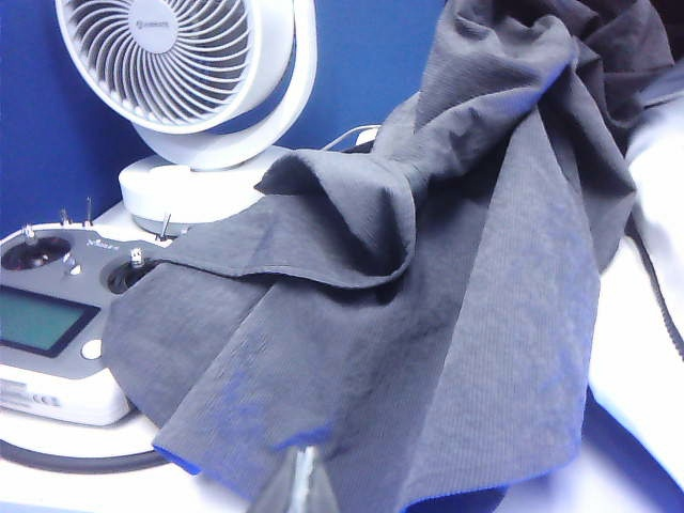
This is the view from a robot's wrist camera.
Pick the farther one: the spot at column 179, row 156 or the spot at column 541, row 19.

spot at column 179, row 156

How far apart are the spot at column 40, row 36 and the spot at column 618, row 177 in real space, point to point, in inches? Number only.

18.8

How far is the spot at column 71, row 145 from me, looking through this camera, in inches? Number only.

19.1

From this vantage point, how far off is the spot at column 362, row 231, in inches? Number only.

9.5

